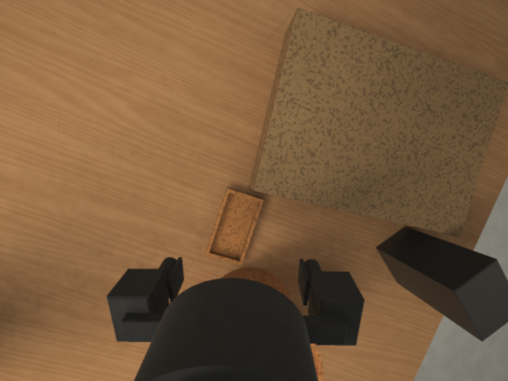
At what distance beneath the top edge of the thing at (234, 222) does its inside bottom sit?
roughly 0.008 m

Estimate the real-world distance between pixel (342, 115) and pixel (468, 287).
roughly 0.178 m

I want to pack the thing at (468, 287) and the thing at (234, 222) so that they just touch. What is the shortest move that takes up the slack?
roughly 0.153 m

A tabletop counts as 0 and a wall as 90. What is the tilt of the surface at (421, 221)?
roughly 0°

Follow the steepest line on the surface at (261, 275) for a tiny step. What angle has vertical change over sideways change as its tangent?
roughly 89°

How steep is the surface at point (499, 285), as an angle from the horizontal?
roughly 0°

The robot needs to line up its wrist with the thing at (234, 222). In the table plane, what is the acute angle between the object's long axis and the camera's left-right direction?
roughly 71°

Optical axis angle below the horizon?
roughly 80°

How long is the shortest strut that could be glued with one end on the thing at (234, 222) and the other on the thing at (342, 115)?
roughly 0.009 m

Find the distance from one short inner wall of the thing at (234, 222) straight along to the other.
roughly 0.069 m

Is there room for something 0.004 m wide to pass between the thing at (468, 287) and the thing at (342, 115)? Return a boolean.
true

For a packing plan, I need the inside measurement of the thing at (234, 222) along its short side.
roughly 0.035 m

